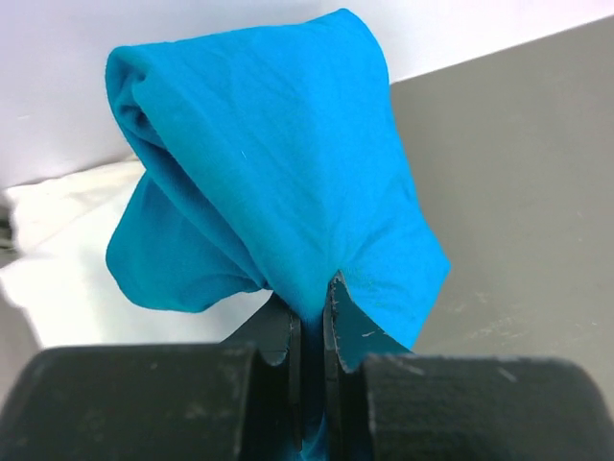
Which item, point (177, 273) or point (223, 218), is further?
point (177, 273)

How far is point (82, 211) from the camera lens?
0.860 feet

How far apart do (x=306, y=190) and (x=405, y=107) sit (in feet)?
0.844

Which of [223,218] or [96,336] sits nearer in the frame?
[223,218]

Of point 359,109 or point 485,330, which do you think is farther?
point 485,330

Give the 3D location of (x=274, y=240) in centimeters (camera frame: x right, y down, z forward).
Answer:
(-1.0, 0.3, 10.2)

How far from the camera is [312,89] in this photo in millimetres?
129

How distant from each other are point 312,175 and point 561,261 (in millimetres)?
299

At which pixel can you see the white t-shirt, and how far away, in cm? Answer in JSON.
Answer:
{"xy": [66, 251], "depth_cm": 24.7}

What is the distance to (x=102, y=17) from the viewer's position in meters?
0.174

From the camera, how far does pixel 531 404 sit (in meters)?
0.030

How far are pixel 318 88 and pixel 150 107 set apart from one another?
5.8cm

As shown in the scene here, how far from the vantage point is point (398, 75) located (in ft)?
1.097

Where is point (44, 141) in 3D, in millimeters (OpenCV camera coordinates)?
(-178, -59, 246)

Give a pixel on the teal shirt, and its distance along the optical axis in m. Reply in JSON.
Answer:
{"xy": [277, 173], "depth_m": 0.112}

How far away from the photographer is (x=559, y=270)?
0.321m

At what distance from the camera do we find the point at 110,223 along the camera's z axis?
0.255 metres

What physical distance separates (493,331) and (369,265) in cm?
21.4

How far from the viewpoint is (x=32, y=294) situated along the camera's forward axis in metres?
0.237
